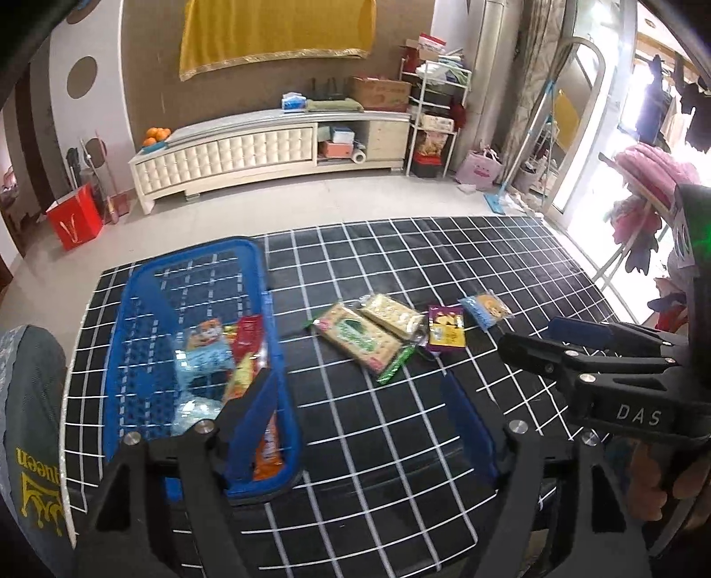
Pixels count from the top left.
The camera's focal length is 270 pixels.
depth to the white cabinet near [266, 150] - 1.312 m.
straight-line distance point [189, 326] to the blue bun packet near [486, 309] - 0.447 m.
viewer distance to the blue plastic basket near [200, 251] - 0.270 m.
